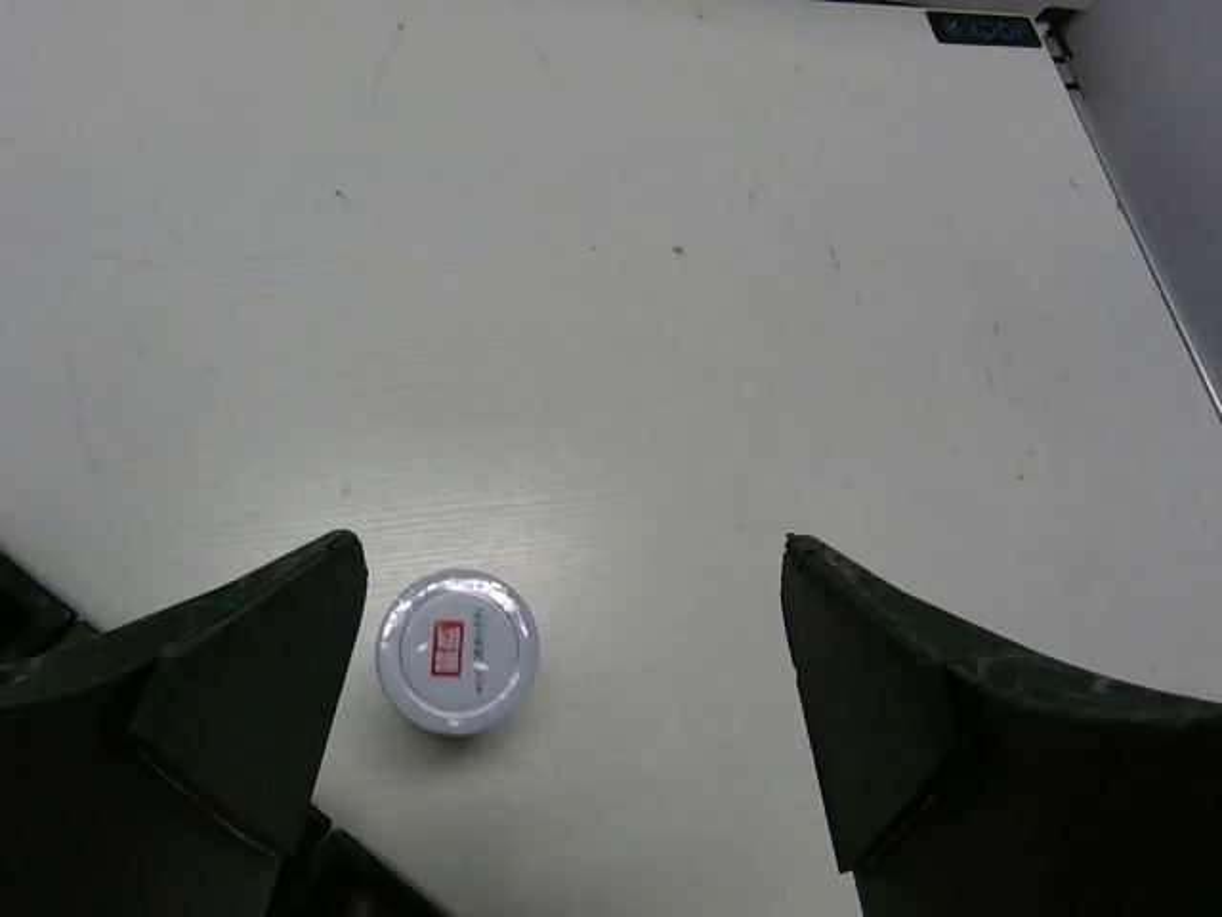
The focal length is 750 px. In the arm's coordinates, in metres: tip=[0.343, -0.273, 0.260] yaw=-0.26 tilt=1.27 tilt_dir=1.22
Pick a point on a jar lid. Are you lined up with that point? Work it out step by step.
Jar lid: pixel (455, 654)
Going straight down, the gripper lands at: (481, 648)
Gap right in the image ≈ -0.010 m
Gap up in the image ≈ -0.003 m
Image right, in the arm's axes = (cos(yaw), sin(yaw)) = (cos(-0.26), sin(-0.26)) = (0.966, -0.257)
Image up, in the arm's axes = (-sin(yaw), cos(yaw)) = (0.257, 0.966)
Move = gap right × image right + gap up × image up = -0.010 × (0.966, -0.257) + (-0.003) × (0.257, 0.966) = (-0.010, 0.000) m
Target = tip + move = (0.343, -0.273) + (-0.010, 0.000) = (0.333, -0.273) m
Distance to move = √((-0.010)² + 0.000²) = 0.010 m
Lined up (within 0.02 m)? 0.010 < 0.02, so yes
